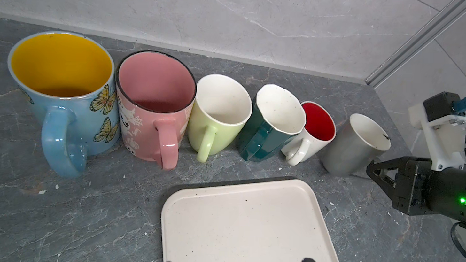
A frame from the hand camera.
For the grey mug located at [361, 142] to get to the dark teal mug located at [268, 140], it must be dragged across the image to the left.
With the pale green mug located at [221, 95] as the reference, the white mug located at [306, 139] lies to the right in the picture.
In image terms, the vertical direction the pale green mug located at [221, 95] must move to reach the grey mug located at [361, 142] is down.
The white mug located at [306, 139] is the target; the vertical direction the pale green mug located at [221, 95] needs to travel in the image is down.
